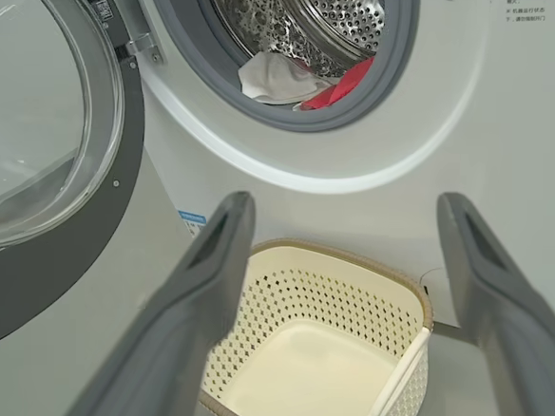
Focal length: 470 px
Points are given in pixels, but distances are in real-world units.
**Question:** How far would I have to move to get from the spot at pixel 467,107 to the spot at pixel 278,327 in a straight line? Tell me briefly.
**Answer:** Looks like 0.425 m.

**Question:** I'd like the distance from the camera to the spot at pixel 292,155. Tell me briefly.
**Answer:** Close to 0.588 m.

**Question:** Please report the distance between the lens and the spot at pixel 179,143. Tell me briefly.
**Answer:** Its depth is about 0.673 m.

**Question:** Report the depth difference of the spot at pixel 164,230 with respect to the spot at pixel 467,107. Tell me briefly.
**Answer:** That's about 0.615 m.

**Question:** Find the distance between the spot at pixel 164,230 and the spot at pixel 179,143. Tell me briefly.
**Answer:** 0.385 m

**Question:** Let me check the distance from the spot at pixel 414,306 to the spot at pixel 292,155. Tell me briefly.
**Answer:** Around 0.236 m.

**Question:** does the spot at pixel 278,327 sit closer to the lens than the spot at pixel 414,306 does
**Answer:** No.

**Question:** Could you estimate how far the spot at pixel 49,133 is from the camera? Tell me briefly.
**Answer:** Around 0.536 m.

